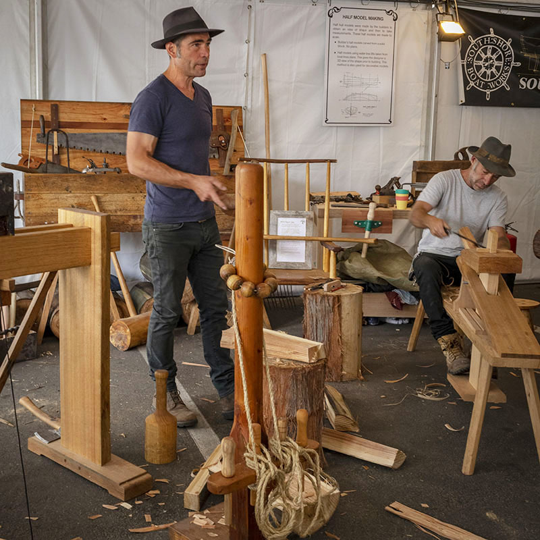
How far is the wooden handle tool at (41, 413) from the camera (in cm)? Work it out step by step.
Opposite edges: (20, 398), (60, 428)
Actual span across the line of sight ≈ 23.4 cm
Apparent span = sqrt((60 - 20)^2 + (428 - 398)^2) = 50 px
Focal length ≈ 640 px
Distance = focal length * actual span / apparent span = 640 * 23.4 / 50 = 299.5 cm
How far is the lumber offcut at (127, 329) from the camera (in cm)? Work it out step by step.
Opposite edges: (109, 331), (147, 331)
Actual span across the line of sight ≈ 25.4 cm
Apparent span = 147 - 109 = 38 px
Distance = focal length * actual span / apparent span = 640 * 25.4 / 38 = 427.8 cm
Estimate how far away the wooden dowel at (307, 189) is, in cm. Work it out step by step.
Opposite edges: (307, 162), (307, 211)
Actual span across the line of sight ≈ 35.2 cm
Apparent span = 211 - 162 = 49 px
Distance = focal length * actual span / apparent span = 640 * 35.2 / 49 = 459.8 cm
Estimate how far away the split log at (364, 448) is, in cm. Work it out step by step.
Opposite edges: (321, 435), (404, 461)
Actual span across the line of sight ≈ 37.5 cm
Apparent span = sqrt((404 - 321)^2 + (461 - 435)^2) = 87 px
Distance = focal length * actual span / apparent span = 640 * 37.5 / 87 = 275.9 cm
